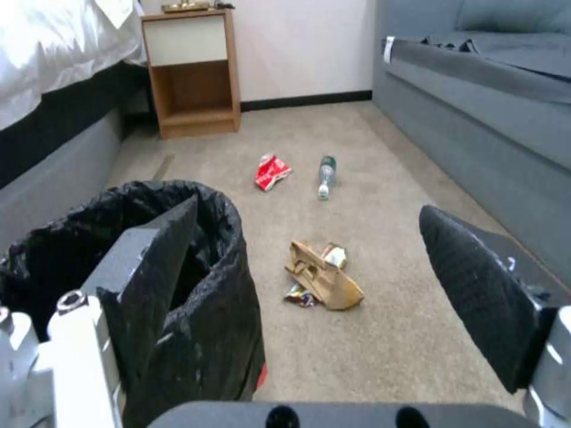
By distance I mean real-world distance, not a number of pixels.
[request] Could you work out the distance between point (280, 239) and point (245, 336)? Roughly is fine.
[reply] 50cm
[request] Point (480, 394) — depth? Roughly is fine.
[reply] 47cm
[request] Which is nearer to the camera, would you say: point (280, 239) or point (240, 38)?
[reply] point (280, 239)
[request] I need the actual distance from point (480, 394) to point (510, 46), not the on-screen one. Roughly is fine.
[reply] 76cm
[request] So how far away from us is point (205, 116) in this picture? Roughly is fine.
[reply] 152cm
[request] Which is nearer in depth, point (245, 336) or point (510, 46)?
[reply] point (245, 336)
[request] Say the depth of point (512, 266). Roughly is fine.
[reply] 9cm
